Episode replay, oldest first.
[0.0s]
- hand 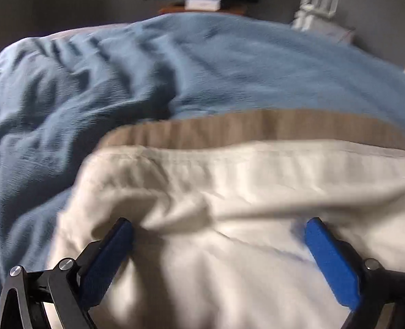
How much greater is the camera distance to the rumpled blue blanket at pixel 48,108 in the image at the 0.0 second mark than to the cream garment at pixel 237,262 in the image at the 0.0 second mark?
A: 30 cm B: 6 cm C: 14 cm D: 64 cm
C
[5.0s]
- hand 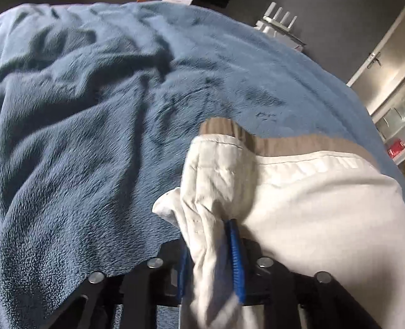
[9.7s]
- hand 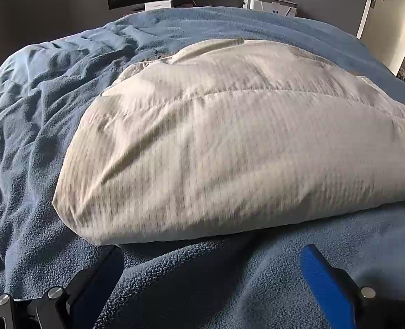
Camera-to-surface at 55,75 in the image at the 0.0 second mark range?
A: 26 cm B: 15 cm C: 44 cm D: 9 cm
A
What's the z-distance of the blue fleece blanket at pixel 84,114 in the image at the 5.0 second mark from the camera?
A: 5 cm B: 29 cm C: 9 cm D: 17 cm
D
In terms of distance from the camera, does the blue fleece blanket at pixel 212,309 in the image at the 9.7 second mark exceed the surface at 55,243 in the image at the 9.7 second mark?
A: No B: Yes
A
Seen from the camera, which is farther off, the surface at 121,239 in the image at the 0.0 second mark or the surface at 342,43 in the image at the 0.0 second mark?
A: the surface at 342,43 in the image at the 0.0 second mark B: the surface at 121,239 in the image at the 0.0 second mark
A
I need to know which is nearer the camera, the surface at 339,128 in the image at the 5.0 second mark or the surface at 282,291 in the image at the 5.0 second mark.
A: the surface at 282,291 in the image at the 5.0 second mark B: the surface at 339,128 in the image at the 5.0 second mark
A
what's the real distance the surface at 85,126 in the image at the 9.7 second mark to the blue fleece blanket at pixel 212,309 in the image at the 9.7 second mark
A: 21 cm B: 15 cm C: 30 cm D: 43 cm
A
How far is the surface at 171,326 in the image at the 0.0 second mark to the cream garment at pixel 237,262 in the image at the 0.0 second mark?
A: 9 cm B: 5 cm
B
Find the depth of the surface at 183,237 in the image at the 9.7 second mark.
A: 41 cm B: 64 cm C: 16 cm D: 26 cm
C
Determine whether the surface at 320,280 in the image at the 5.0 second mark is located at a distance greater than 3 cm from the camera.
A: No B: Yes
B
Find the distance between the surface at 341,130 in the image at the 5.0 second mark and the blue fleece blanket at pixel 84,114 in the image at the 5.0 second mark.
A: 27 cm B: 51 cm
B
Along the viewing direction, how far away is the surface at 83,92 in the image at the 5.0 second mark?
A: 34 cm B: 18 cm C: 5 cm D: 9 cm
B
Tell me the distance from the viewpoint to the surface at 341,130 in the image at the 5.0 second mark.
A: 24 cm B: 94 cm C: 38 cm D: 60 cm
C
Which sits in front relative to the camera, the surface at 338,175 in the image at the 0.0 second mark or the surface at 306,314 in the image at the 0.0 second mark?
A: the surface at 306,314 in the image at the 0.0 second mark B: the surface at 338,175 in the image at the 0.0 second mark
A
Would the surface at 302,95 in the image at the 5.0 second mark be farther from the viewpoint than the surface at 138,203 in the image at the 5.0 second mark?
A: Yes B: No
A
